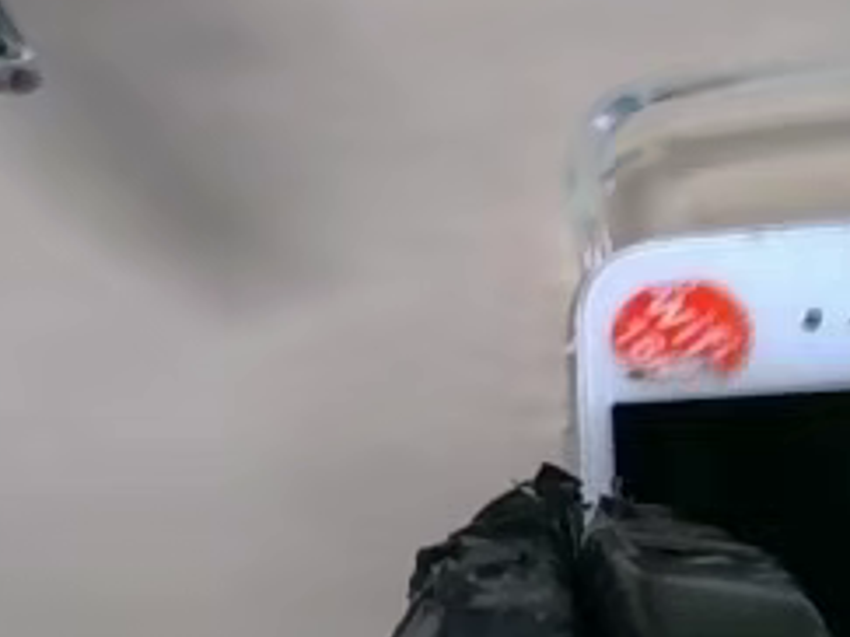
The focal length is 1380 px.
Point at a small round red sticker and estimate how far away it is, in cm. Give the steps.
Location: (669, 327)
Opposite edges: (612, 332), (749, 325)
Apparent size = √((749 − 612)² + (332 − 325)²) = 137 px
True size ≈ 1.3 cm
Distance from the camera = focal length × true size / apparent size = 1380 × 1.3 / 137 = 13.1 cm
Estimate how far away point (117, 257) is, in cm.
14.8
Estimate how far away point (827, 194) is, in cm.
13.7
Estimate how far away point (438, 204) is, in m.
0.144
